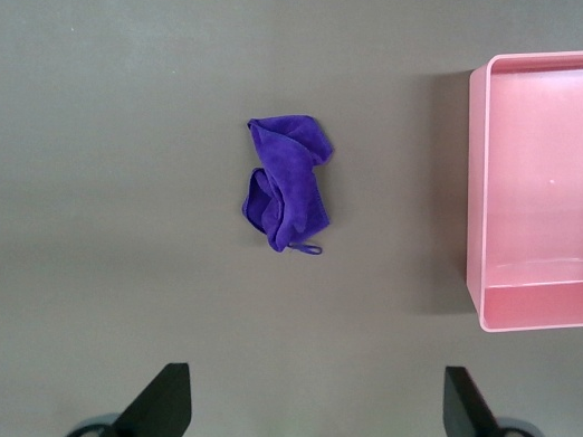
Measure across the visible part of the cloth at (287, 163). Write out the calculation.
Actual span ≈ 16.8 cm
Edge pixels: (284, 249), (290, 115)
Apparent span = sqrt((290 - 284)^2 + (249 - 115)^2) = 134 px
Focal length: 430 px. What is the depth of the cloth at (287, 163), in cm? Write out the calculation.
Distance from the camera = focal length * actual span / apparent span = 430 * 16.8 / 134 = 53.9 cm
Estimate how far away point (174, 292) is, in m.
0.62
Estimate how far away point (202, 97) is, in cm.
54.6
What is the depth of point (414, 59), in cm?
53.5
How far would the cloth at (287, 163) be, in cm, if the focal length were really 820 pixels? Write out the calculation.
Distance from the camera = focal length * actual span / apparent span = 820 * 16.8 / 134 = 102.8 cm
